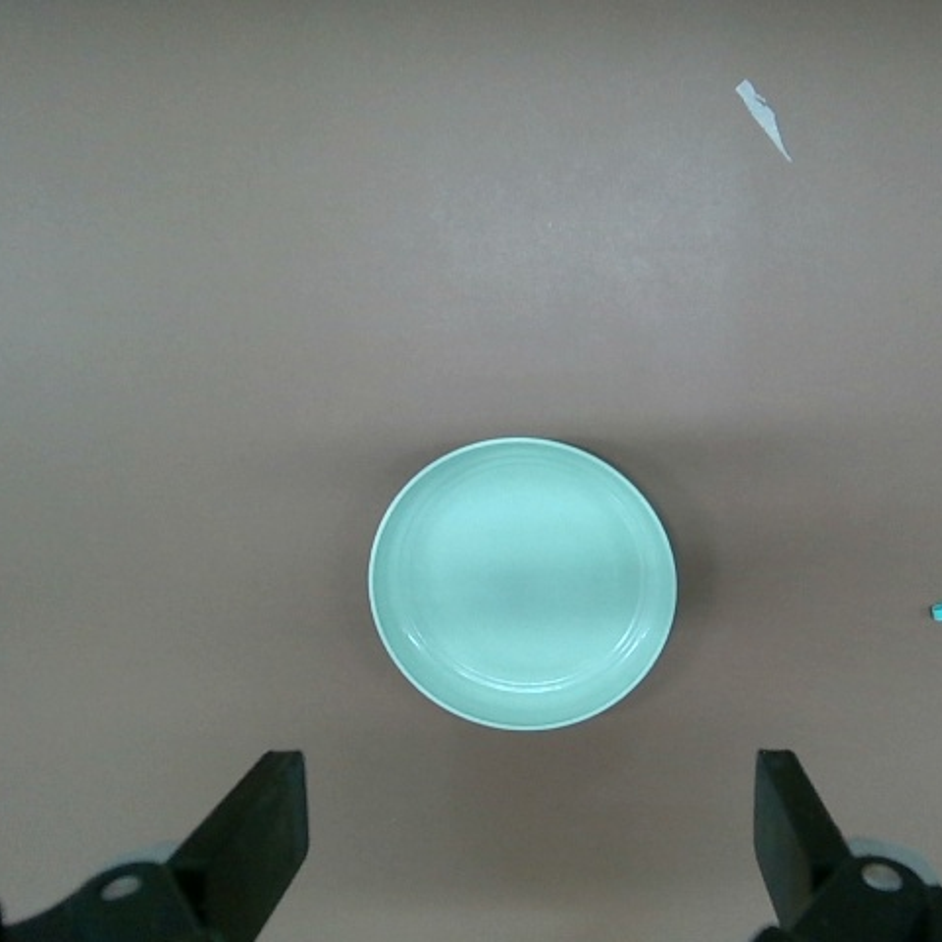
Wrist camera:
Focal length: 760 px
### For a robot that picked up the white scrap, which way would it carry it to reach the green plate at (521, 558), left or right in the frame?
left

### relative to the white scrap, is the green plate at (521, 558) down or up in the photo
down

